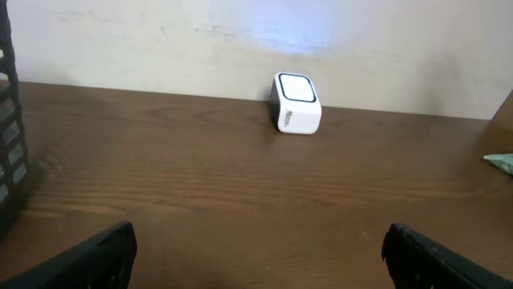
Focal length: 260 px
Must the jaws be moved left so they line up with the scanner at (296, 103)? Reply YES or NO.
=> NO
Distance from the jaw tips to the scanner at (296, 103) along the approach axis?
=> about 16.3 in
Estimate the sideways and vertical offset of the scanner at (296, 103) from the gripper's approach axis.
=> right: 2.9 in, down: 3.0 in
